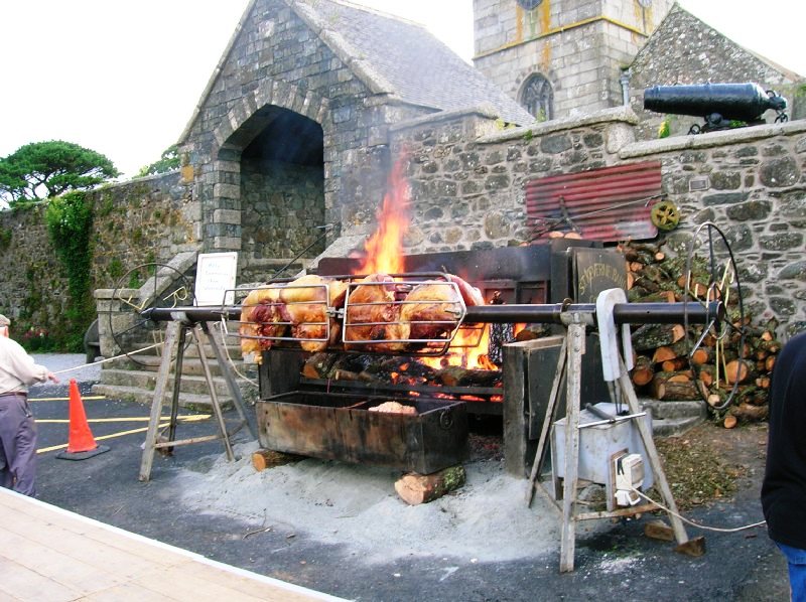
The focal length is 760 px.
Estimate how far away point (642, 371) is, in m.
7.549
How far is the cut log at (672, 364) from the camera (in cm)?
753.1
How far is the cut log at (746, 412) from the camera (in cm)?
715.2
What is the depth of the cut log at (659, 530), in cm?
477.3
